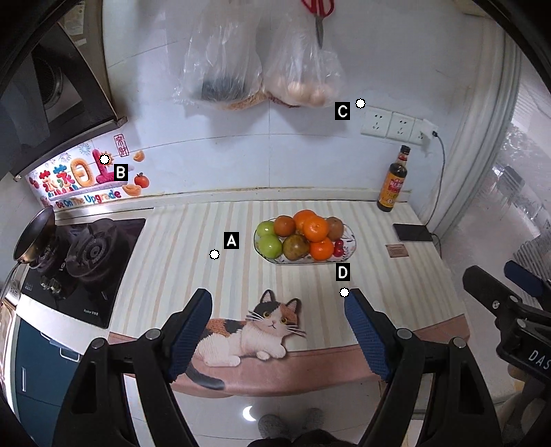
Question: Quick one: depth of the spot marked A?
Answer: Approximately 55.2 centimetres

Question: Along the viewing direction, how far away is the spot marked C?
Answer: Approximately 46.5 centimetres

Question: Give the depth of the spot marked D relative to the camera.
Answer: Approximately 48.5 centimetres

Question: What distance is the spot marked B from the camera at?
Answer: Approximately 51.2 centimetres

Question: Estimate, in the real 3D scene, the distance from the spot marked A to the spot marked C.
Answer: Approximately 58.0 centimetres

